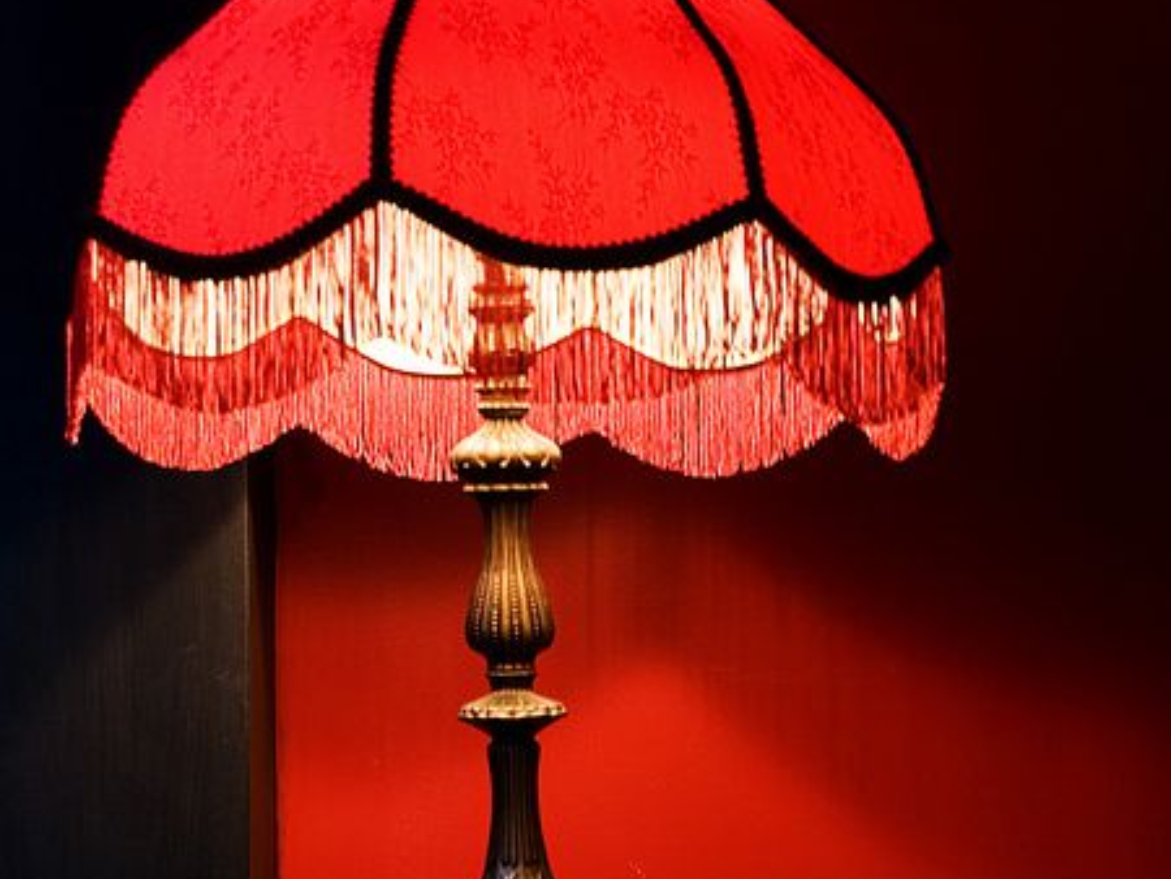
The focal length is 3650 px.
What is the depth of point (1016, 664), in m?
2.35
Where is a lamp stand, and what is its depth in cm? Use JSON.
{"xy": [516, 877], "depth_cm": 204.1}
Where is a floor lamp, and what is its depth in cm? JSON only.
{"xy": [508, 250], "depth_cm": 185.0}
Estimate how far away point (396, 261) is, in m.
1.91
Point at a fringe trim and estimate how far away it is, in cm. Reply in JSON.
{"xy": [594, 352], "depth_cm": 217.0}
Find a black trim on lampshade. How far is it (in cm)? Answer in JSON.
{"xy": [519, 250], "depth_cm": 185.1}
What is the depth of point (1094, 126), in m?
2.36
